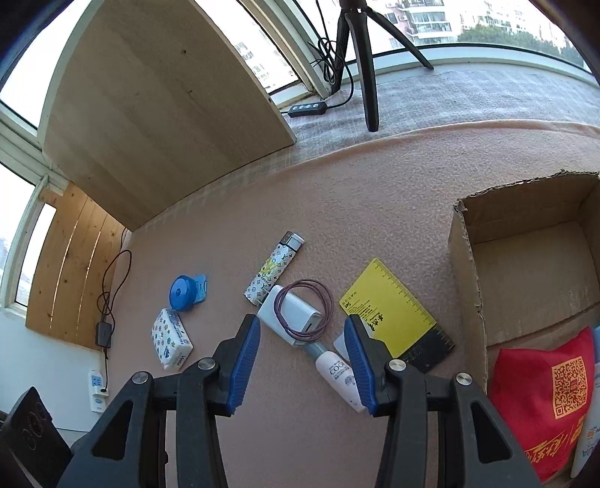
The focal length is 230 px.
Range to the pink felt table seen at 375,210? The pink felt table seen at 375,210 has a depth from the camera of 203 mm.
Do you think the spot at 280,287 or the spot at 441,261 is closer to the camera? Comparing the spot at 280,287 with the spot at 441,261, the nearer to the camera is the spot at 441,261.
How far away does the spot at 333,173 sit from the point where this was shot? The camera is separated from the spot at 333,173 by 243 mm.
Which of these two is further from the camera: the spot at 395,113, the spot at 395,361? When the spot at 395,113 and the spot at 395,361 are compared by camera distance, the farther is the spot at 395,113.
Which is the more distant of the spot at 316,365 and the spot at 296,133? Between the spot at 316,365 and the spot at 296,133, the more distant from the lens is the spot at 296,133.
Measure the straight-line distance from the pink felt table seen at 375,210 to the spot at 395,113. Between the pink felt table seen at 375,210 and the spot at 395,113, the distance is 155 mm.
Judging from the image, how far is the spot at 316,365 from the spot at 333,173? In the real scene, the spot at 316,365 and the spot at 333,173 are separated by 196 mm, point to point.
